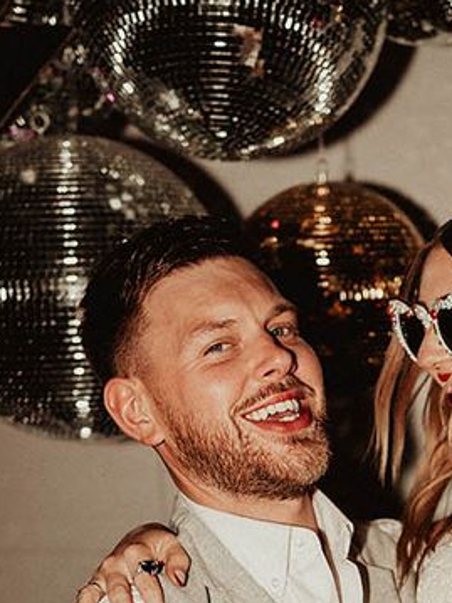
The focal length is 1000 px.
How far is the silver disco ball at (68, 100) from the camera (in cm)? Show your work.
Edge pixels: (6, 123), (122, 123)
Real size ~ 33.1 cm
Size in the image = 122 - 6 = 116 px
Distance from the camera = focal length * real size / size in the image = 1000 * 33.1 / 116 = 285.3 cm
